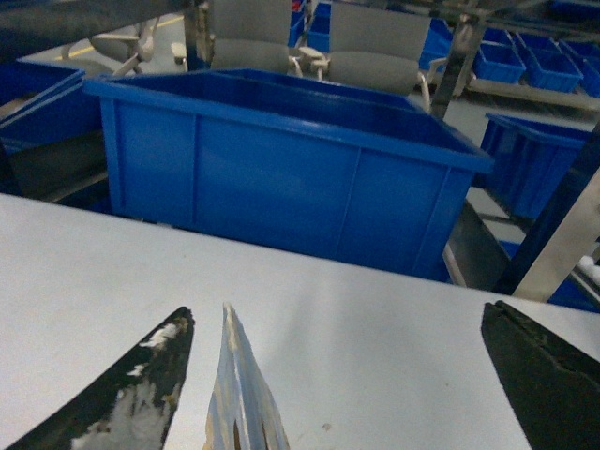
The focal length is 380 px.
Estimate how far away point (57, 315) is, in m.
0.316
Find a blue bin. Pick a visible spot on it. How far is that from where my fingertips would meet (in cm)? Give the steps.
Where the fingertips would meet: pixel (341, 319), depth ≈ 10.0 cm
Blue bin: pixel (219, 154), depth ≈ 43.6 cm
Ahead = object depth - fingertip depth = 43.6 - 10.0 = 33.6 cm
Right of the fingertips ≈ -11.2 cm
Down from the fingertips ≈ -11.5 cm
Total distance = sqrt(ahead^2 + right^2 + down^2) = sqrt(33.6^2 + (-11.2)^2 + (-11.5)^2) = 37.2 cm
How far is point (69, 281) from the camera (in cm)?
34.6
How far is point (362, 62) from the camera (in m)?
1.503
